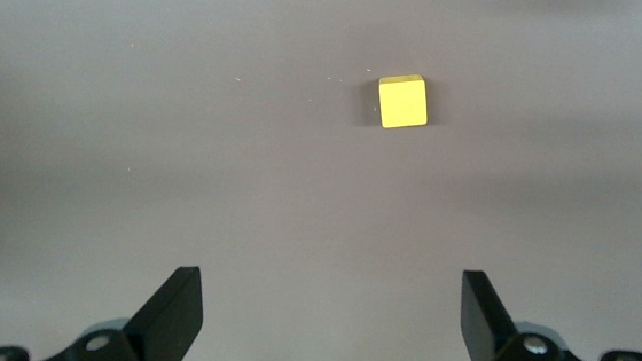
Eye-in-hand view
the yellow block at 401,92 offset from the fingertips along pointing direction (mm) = 304
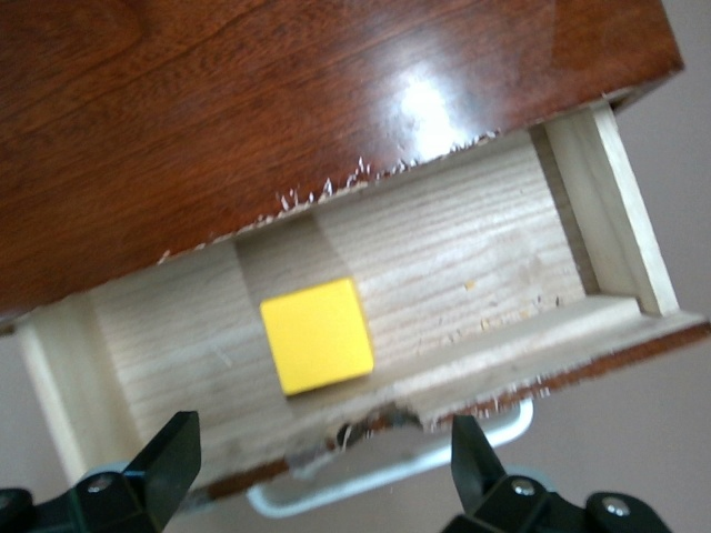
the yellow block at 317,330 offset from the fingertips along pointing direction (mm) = 57
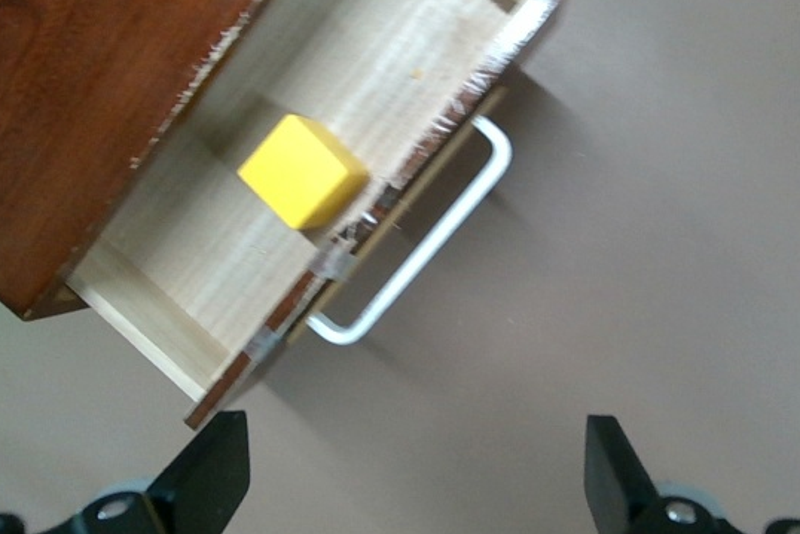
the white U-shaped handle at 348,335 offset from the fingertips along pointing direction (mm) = 185
